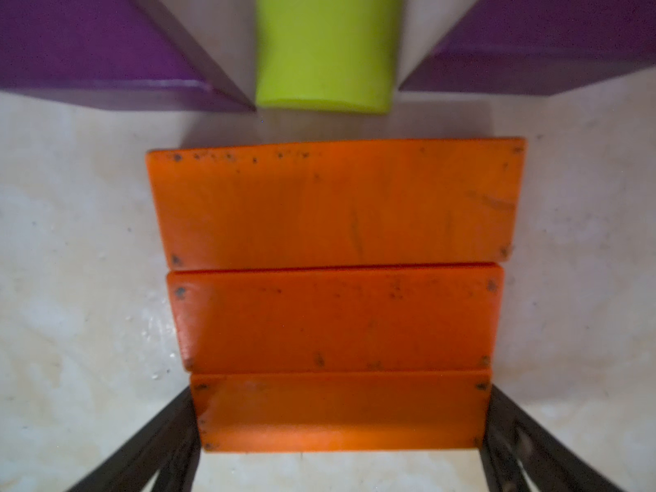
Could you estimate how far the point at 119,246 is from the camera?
3.42 inches

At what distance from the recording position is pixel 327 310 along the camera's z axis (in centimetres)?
7.4

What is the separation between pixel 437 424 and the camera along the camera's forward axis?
8.5cm

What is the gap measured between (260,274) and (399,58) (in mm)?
64

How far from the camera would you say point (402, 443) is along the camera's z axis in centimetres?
8.7

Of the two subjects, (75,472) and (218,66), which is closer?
(218,66)

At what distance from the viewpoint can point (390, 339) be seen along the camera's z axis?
76 mm

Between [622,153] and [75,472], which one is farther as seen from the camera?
[75,472]

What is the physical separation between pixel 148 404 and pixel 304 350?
0.228 feet

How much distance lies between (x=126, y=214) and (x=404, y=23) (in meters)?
0.09

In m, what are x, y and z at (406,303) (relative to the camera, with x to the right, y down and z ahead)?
(0.021, 0.014, 0.073)

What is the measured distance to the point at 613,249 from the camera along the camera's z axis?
0.09 meters

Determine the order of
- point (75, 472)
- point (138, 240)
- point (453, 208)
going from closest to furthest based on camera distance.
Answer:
1. point (453, 208)
2. point (138, 240)
3. point (75, 472)

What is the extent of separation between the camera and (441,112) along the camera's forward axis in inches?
2.96

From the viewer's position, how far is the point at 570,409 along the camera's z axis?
10.1cm

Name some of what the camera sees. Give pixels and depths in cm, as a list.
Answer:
- lime-green stub [323, 55]: 5.8 cm
- widest orange bar [334, 204]: 6.6 cm
- narrowest orange bar [338, 411]: 8.4 cm
- bench [23, 255]: 8.8 cm

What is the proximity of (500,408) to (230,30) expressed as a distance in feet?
0.41

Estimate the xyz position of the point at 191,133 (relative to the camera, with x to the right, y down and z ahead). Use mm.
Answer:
(-38, -30, 78)
